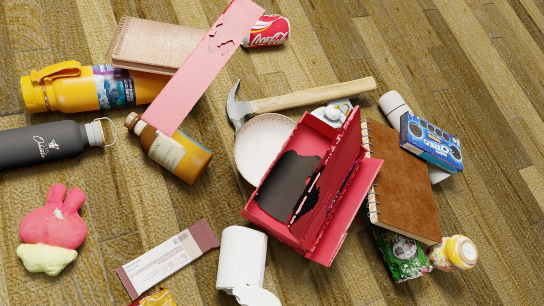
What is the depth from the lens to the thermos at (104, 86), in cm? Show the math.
Edges: (22, 93), (171, 76)
Physical size parallel to the image plane ≈ 25.8 cm
Size in pixels = √((171 - 22)² + (93 - 76)²) = 150 px
Focal length ≈ 390 px
Distance from the camera = focal length · physical size / size in pixels = 390 · 25.8 / 150 = 67.1 cm
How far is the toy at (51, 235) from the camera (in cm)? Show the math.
Edges: (55, 184), (55, 275)
Physical size parallel to the image plane ≈ 13.6 cm
Size in pixels = 275 - 184 = 91 px
Distance from the camera = focal length · physical size / size in pixels = 390 · 13.6 / 91 = 58.3 cm
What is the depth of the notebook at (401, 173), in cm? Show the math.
Edges: (367, 117), (440, 242)
Physical size parallel to the image plane ≈ 27.2 cm
Size in pixels = √((440 - 367)² + (242 - 117)²) = 145 px
Distance from the camera = focal length · physical size / size in pixels = 390 · 27.2 / 145 = 73.2 cm
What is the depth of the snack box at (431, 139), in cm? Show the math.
Edges: (399, 126), (462, 161)
Physical size parallel to the image plane ≈ 14.8 cm
Size in pixels = √((462 - 399)² + (161 - 126)²) = 72 px
Distance from the camera = focal length · physical size / size in pixels = 390 · 14.8 / 72 = 80.2 cm
